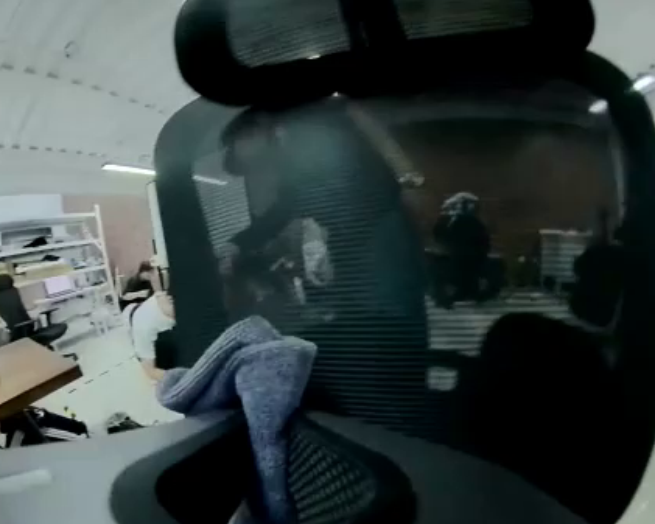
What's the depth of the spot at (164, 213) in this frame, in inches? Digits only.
6.5
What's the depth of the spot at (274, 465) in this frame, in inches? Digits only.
2.8
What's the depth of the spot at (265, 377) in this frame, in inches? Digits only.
3.2
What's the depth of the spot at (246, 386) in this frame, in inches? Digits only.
3.1
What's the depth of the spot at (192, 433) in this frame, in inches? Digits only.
2.3
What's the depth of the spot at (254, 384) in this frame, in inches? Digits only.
3.1
